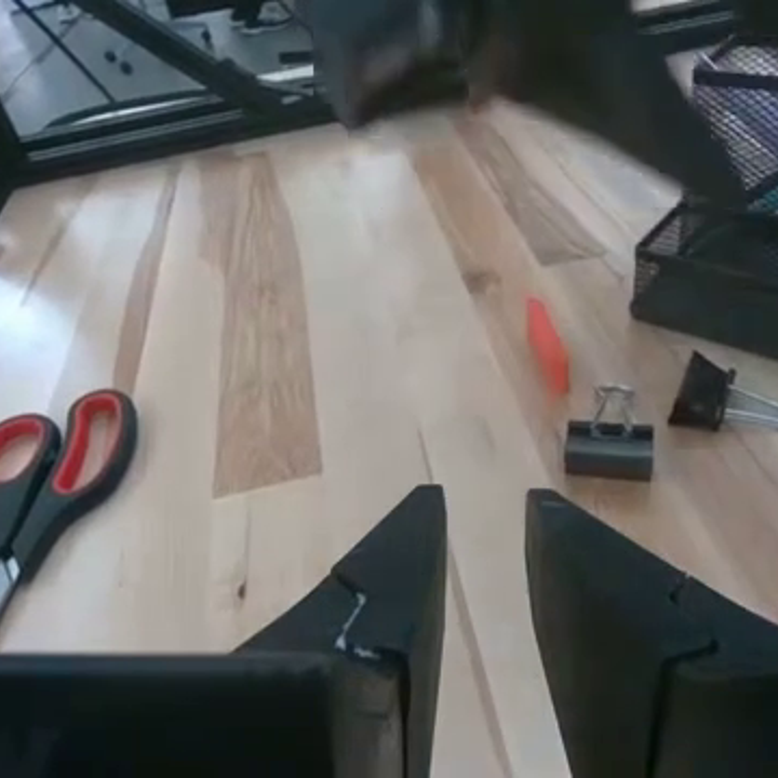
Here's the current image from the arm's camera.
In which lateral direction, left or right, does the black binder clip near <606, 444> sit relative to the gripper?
Right, as far as I can tell.
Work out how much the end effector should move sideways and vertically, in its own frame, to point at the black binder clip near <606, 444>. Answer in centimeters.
You'd move 6.0 centimeters right and 5.5 centimeters down.
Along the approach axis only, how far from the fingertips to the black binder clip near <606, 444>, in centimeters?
Looks like 14.5 centimeters.
